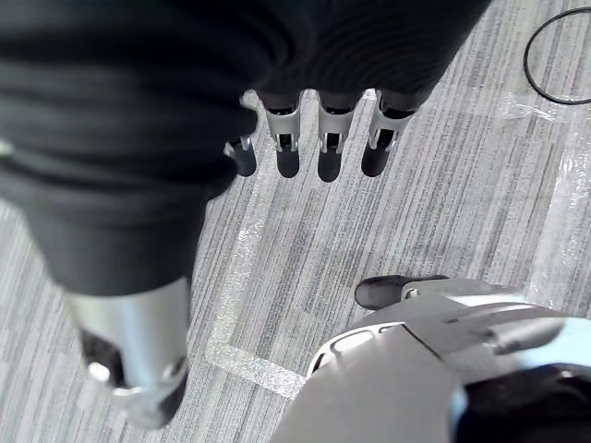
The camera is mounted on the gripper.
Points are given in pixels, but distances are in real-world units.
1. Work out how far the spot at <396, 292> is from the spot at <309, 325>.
Around 19.5 centimetres.
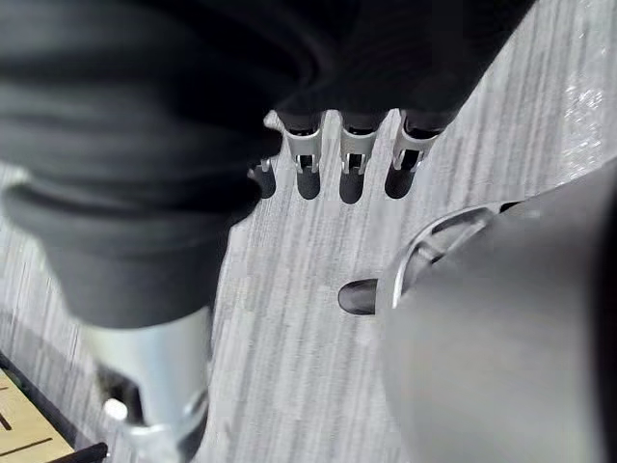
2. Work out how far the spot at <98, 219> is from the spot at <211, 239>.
Around 2.1 centimetres.
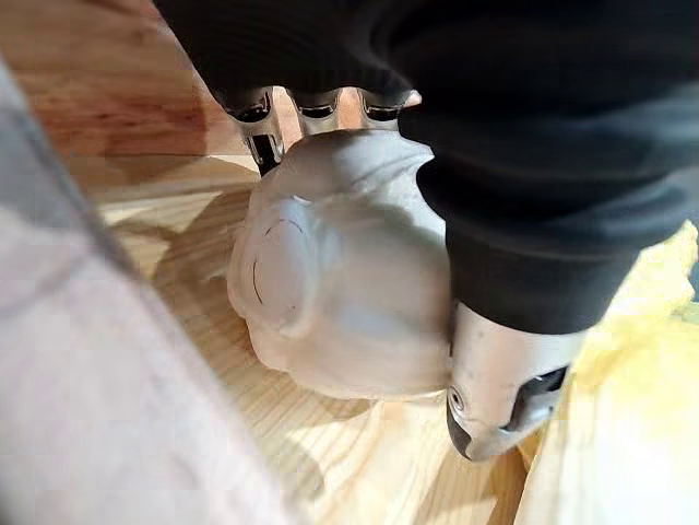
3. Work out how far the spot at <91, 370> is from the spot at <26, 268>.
Around 3.2 centimetres.
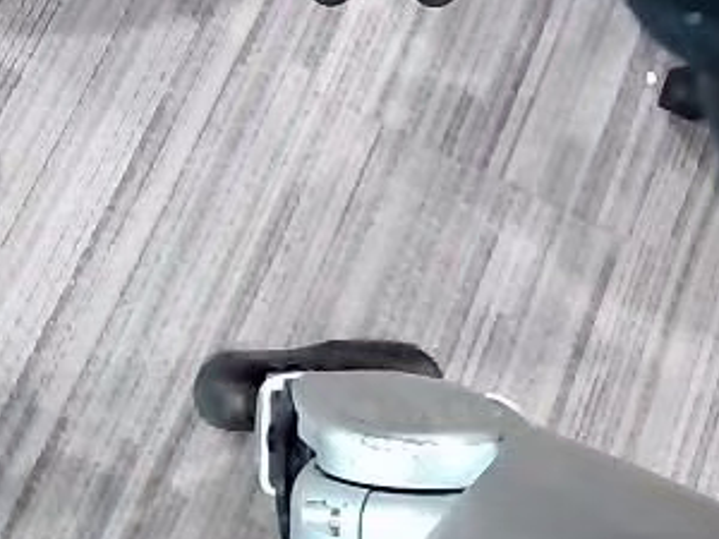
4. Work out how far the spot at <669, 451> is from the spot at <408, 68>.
Around 40.1 centimetres.
